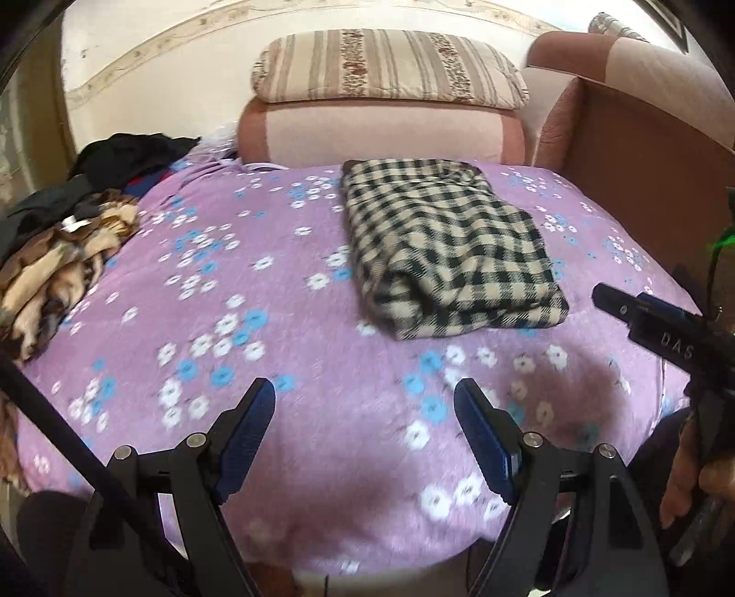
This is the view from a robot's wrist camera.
The striped pillow at (391, 67) appears at a camera distance of 51 cm.
The purple flowered bedsheet at (257, 322) and the pink bolster at (381, 133) differ in depth, and the closer of them is the purple flowered bedsheet.
Looking at the spot at pixel (557, 276) and the black-and-cream checked garment at (453, 250), the camera sits closer to the black-and-cream checked garment at (453, 250).
In camera coordinates, the spot at pixel (486, 335) has a depth of 25 cm.
